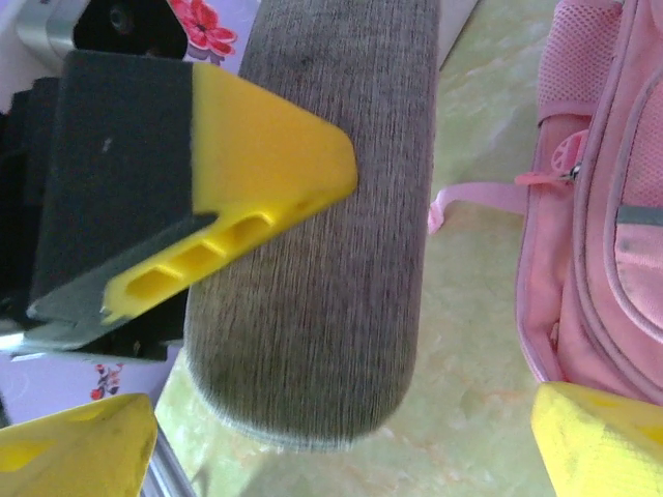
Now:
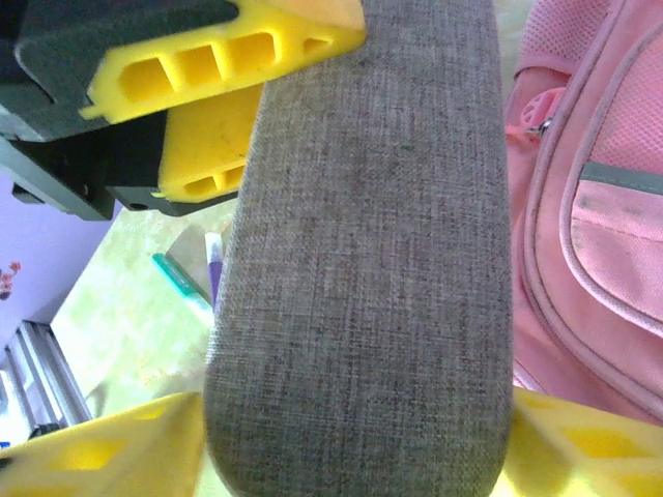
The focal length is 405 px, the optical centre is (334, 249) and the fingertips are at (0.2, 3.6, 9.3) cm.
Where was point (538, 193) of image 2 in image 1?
[581, 237]
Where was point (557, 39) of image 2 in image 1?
[571, 86]
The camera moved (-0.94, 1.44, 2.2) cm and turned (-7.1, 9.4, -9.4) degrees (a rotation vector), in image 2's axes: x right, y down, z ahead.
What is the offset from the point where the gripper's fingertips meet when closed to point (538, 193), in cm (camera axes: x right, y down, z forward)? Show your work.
Same point in image 1: (581, 237)
Lens distortion: small
Corrected for the turn = (581, 237) rotated by (7.1, -9.4, 9.4) degrees = (501, 222)
Shift in x = 501 − 538 = -37 px
Pixels from centre = 501 − 334 = 167 px
Depth = (focal length × move right − pixels from centre × move ahead) / shift = (405 × (-0.94) − 167 × 2.2) / (-37) = (-380.7 − 367.4) / (-37) = -748.1 / (-37) = 20.2 cm
Right of the camera = (x − centre x) × depth / focal length = (538 − 334) × 20.2 / 405 = 10.2 cm
Down from the camera = (y − centre y) × depth / focal length = (193 − 249) × 20.2 / 405 = -2.8 cm
From the fingertips = (right, down, depth) − fingertips = (10.2, -2.8, 20.2) − (0.2, 3.6, 9.3) = (10.0, -6.4, 10.9) cm
Between the fingers? no
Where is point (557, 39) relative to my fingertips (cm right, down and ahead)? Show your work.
Same point in image 1: (571, 86)
Lens distortion: small
Corrected for the turn = (571, 86) rotated by (7.1, -9.4, 9.4) degrees = (524, 77)
Shift in y = 77 − 39 = 38 px
Pixels from centre = 77 − 249 = -172 px
Depth = (focal length × move down − pixels from centre × move ahead) / shift = (405 × 1.44 − (-172) × 2.2) / 38 = (583.2 − (-378.4)) / 38 = 961.6 / 38 = 25.3 cm
Right of the camera ≈ 14.2 cm
Down from the camera ≈ -13.3 cm
From the fingertips = (right, down, depth) − fingertips = (14.2, -13.3, 25.3) − (0.2, 3.6, 9.3) = (14.0, -16.9, 16.0) cm
Between the fingers? no
